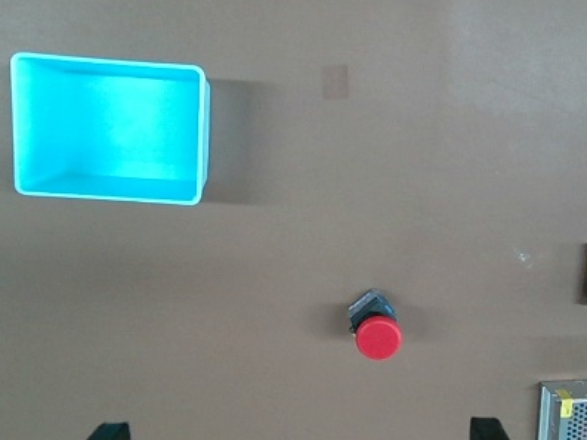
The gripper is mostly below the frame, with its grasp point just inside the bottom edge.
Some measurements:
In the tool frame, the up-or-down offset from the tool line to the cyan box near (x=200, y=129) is 4.2 in up.
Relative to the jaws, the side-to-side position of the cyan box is 4.0 in left.
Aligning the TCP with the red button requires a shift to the right.
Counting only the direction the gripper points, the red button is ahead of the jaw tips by 12.4 in.
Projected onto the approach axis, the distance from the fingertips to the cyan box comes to 12.0 in.
